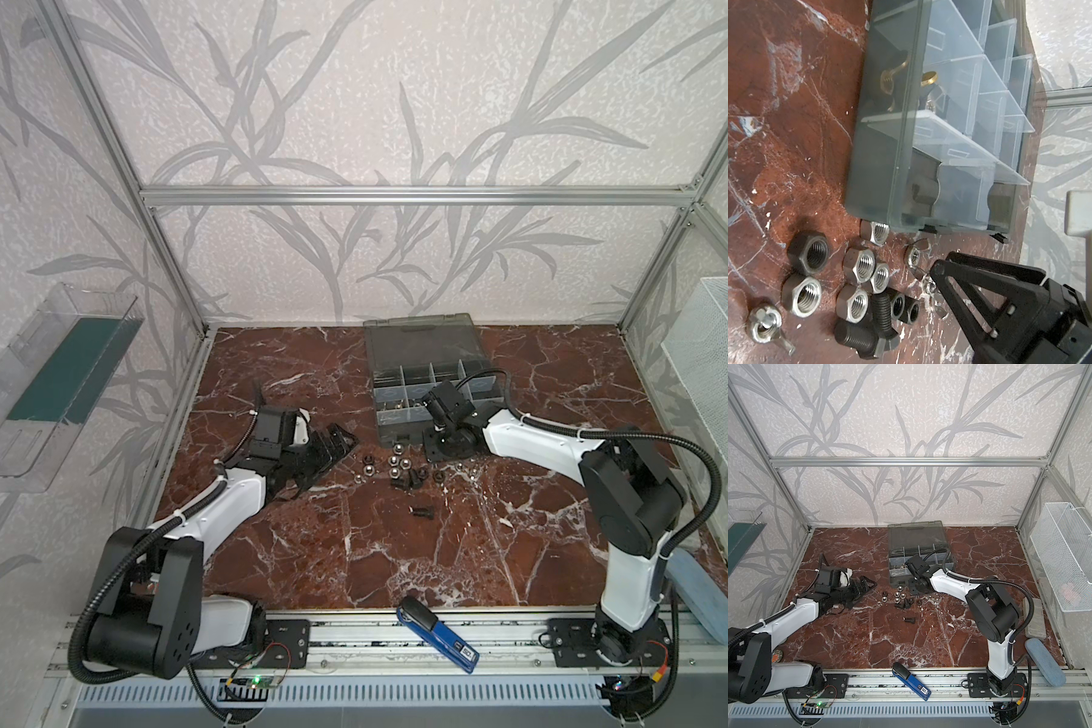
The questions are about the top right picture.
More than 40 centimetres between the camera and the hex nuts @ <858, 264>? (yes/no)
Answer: No.
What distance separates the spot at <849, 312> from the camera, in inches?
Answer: 7.9 inches.
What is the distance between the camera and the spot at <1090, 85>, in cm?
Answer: 82.7 centimetres.
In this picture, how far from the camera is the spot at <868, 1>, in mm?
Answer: 213 millimetres.
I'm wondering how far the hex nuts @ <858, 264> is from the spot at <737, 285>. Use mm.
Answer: 100 millimetres.
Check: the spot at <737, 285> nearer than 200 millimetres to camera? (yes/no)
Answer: Yes.
